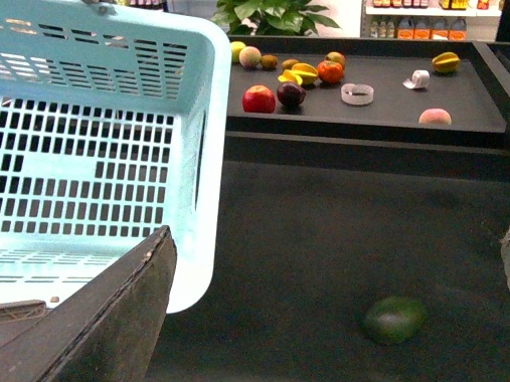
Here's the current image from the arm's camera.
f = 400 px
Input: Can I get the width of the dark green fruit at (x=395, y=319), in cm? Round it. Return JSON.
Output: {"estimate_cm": 8}
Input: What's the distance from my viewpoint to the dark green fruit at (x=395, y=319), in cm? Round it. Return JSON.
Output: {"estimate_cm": 53}
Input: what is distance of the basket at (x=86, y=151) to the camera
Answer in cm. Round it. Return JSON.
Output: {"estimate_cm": 53}
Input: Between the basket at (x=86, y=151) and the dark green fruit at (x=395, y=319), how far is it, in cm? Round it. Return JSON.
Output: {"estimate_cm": 47}
